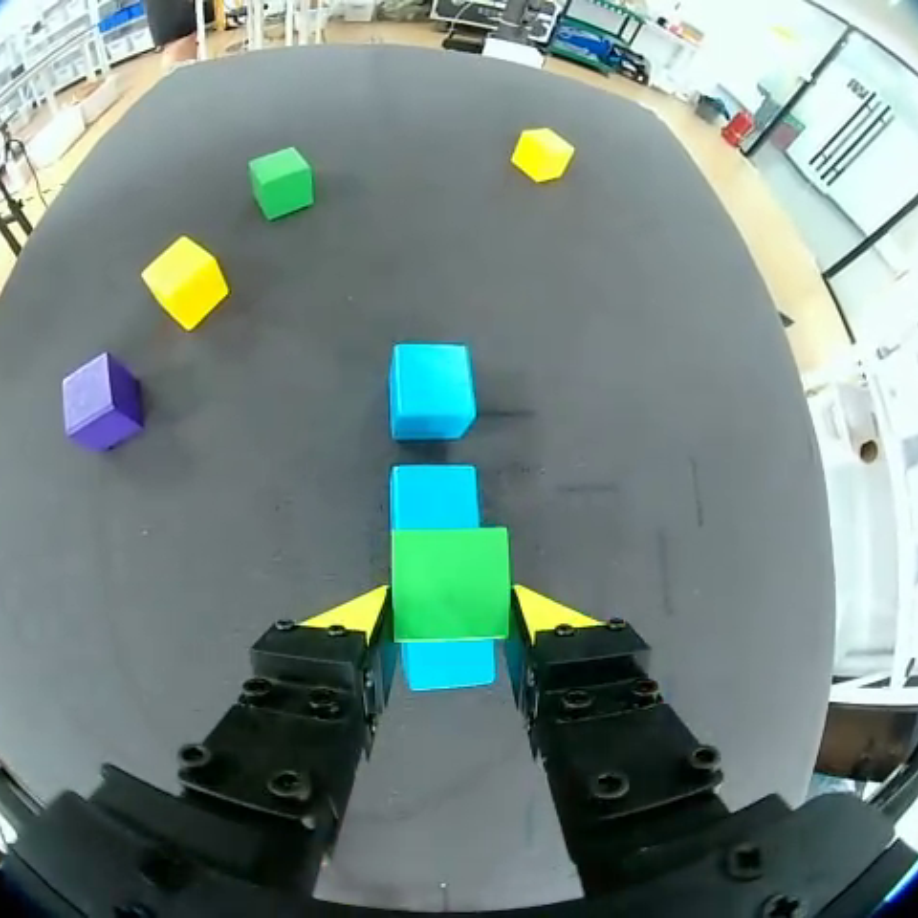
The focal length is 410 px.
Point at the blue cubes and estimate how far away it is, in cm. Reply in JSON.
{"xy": [431, 389], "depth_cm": 15.0}
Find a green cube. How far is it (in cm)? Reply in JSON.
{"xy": [450, 580], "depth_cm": 9.5}
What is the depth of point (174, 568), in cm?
13.3
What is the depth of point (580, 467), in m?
0.19
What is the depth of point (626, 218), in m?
0.26
